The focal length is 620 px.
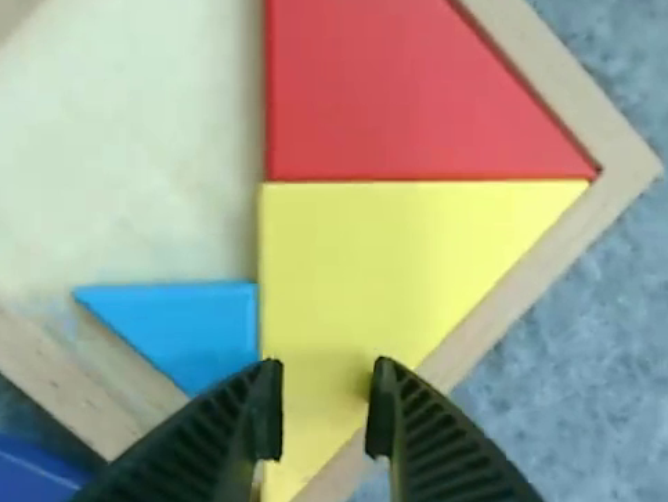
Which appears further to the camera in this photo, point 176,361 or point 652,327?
point 652,327

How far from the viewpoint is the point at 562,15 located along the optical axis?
138 millimetres

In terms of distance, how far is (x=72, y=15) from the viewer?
0.392 ft

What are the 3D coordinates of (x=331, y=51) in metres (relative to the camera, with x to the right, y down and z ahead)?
(-0.001, -0.039, 0.123)

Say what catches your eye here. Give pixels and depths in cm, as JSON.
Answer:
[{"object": "small light-blue triangle", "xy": [176, 324], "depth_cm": 12.2}, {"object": "yellow triangle", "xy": [376, 277], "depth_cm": 12.7}, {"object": "square wooden tray", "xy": [46, 152], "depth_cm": 12.0}, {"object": "red triangle", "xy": [397, 83], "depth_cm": 12.5}]

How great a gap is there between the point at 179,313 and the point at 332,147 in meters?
0.045

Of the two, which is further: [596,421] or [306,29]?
[596,421]

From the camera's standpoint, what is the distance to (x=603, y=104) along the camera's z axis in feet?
0.433

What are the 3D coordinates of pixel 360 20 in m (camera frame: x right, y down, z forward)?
(0.005, -0.045, 0.123)

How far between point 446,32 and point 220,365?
0.080 m

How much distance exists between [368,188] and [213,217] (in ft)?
0.105

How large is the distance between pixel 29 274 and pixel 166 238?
2.7 cm

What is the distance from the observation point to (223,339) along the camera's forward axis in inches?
4.87

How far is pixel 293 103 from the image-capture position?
0.400 ft

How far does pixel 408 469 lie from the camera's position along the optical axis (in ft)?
0.303

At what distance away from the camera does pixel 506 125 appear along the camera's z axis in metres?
0.129

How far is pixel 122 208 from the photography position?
124 millimetres

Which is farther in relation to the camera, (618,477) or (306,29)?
(618,477)
